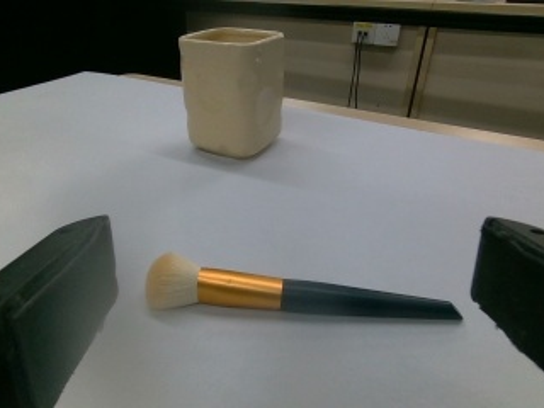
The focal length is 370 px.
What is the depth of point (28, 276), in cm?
6.2
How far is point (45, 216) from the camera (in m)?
0.283
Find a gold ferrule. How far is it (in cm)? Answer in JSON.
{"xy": [228, 288], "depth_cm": 20.0}
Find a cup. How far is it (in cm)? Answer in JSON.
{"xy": [232, 55], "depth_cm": 30.9}
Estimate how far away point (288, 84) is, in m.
1.625
